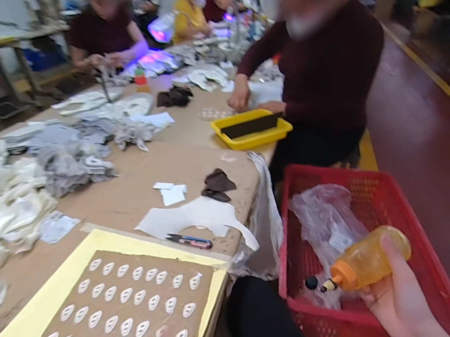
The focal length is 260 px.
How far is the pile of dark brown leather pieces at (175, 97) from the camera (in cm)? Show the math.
Endpoints: (157, 96), (193, 95)
True span ≈ 16.7 cm
Span in pixels = √((193 − 157)² + (96 − 95)²) = 36 px
Depth = focal length × true span ÷ span in pixels = 260 × 16.7 ÷ 36 = 120.6 cm
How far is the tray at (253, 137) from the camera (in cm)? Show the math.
Endpoints: (211, 124), (292, 128)
True span ≈ 30.0 cm
Span in pixels = √((292 − 211)² + (128 − 124)²) = 81 px
Depth = focal length × true span ÷ span in pixels = 260 × 30.0 ÷ 81 = 96.3 cm
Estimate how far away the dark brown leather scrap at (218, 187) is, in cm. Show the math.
Endpoints: (205, 178), (236, 188)
True span ≈ 8.5 cm
Span in pixels = √((236 − 205)² + (188 − 178)²) = 33 px
Depth = focal length × true span ÷ span in pixels = 260 × 8.5 ÷ 33 = 67.0 cm
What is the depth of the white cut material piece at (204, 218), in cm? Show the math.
Endpoints: (134, 228), (258, 244)
True span ≈ 28.7 cm
Span in pixels = √((258 − 134)² + (244 − 228)²) = 125 px
Depth = focal length × true span ÷ span in pixels = 260 × 28.7 ÷ 125 = 59.7 cm
